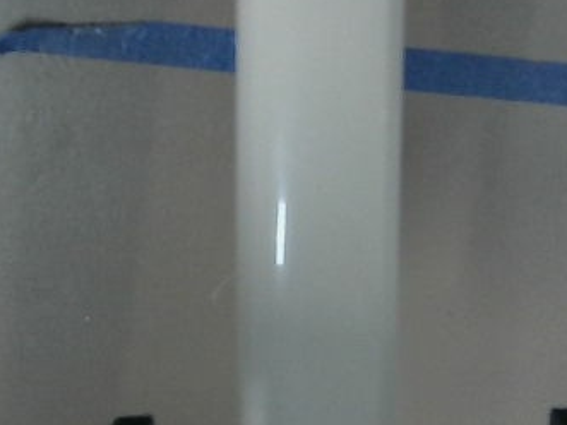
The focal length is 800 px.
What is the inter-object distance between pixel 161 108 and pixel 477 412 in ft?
0.401

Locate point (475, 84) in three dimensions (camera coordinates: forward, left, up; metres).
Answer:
(0.174, -0.042, 0.028)

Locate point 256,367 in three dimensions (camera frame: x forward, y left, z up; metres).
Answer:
(0.123, 0.004, -0.024)

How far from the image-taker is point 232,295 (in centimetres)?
20.5

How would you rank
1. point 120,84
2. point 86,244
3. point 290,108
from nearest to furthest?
point 290,108
point 120,84
point 86,244

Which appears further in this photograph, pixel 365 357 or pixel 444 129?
pixel 444 129

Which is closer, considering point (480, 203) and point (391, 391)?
point (480, 203)

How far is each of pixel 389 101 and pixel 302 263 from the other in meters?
0.025

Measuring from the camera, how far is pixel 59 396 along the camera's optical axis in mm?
222

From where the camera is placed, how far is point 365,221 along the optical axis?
0.360 ft

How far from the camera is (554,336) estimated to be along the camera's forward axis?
0.691ft

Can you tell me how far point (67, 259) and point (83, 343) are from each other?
2.7 centimetres

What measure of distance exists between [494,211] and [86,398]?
12.1 cm

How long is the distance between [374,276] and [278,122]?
9.3 centimetres

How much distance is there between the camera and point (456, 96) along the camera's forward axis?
17.6 cm

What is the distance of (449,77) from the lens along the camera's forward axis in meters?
0.173

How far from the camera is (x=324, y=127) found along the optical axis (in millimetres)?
105

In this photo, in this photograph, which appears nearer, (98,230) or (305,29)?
(305,29)

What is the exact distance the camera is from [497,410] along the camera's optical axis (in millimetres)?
224

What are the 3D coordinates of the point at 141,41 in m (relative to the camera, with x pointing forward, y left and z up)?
(0.170, 0.031, 0.037)

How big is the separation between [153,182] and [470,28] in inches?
3.15

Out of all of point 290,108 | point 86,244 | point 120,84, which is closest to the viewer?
point 290,108

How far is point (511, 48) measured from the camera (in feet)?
0.557
